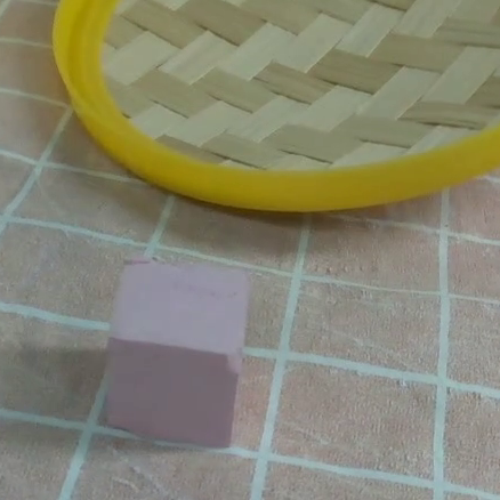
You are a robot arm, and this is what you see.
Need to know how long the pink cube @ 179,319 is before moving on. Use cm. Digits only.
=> 4.7
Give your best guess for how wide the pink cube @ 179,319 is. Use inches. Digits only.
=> 1.3
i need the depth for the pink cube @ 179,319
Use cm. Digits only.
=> 26.5
